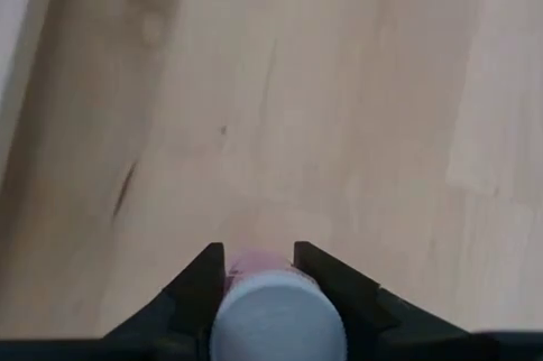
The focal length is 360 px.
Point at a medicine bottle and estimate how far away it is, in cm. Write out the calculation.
Pixel: (277, 329)
Endpoints: (212, 326), (342, 326)
Apparent size = 342 − 212 = 130 px
True size ≈ 2.4 cm
Depth = focal length × true size / apparent size = 360 × 2.4 / 130 = 6.6 cm
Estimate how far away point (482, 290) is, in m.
0.17
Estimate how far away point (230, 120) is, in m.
0.17
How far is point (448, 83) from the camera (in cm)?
17.7
